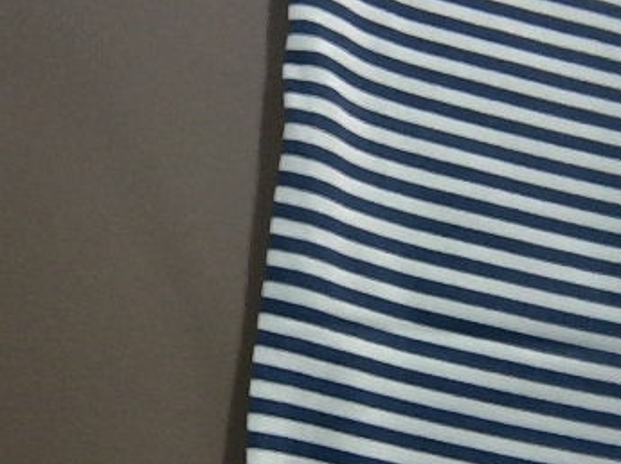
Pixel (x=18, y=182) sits 16.6 cm from the camera.
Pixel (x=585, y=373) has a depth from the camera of 19.9 cm.
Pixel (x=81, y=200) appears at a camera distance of 16.8 cm.
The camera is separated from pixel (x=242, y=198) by 17.5 cm.
